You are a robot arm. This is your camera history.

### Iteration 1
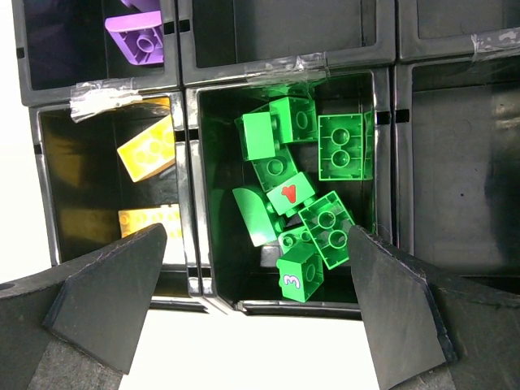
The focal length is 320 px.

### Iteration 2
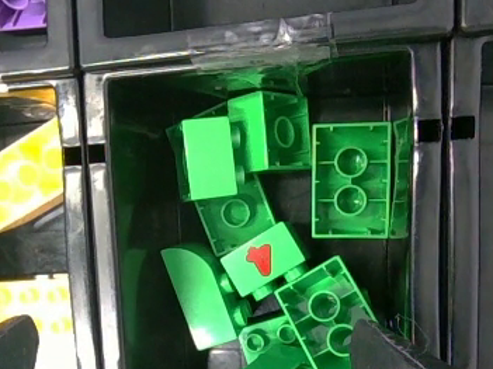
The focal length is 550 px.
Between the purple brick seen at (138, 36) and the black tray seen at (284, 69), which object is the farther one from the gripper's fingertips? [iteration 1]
the purple brick

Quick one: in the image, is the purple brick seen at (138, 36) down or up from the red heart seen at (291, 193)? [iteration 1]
up

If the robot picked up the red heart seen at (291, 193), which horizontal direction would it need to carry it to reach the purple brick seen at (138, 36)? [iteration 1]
left

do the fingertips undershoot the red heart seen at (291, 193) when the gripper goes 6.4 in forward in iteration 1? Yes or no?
no

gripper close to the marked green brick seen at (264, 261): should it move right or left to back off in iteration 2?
left

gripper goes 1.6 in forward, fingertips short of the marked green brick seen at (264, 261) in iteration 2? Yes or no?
yes

